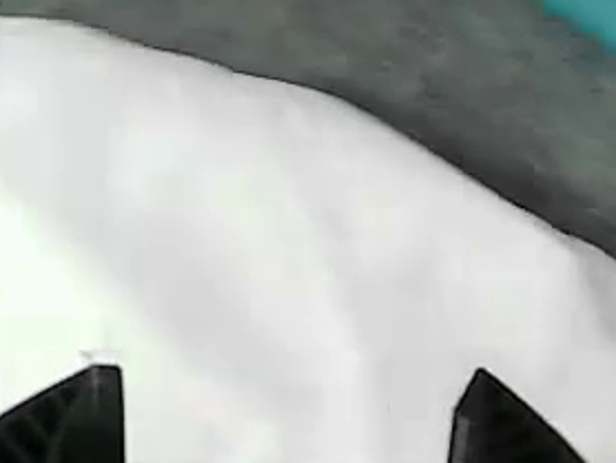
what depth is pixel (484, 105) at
around 25.9 centimetres

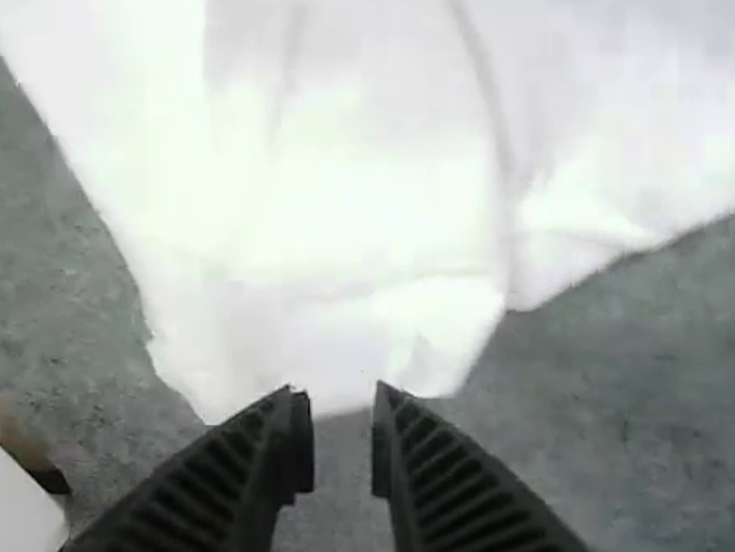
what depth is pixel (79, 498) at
around 23.0 centimetres

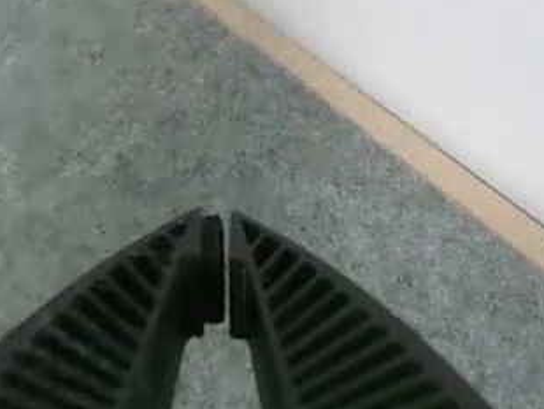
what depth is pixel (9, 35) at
around 30.4 centimetres

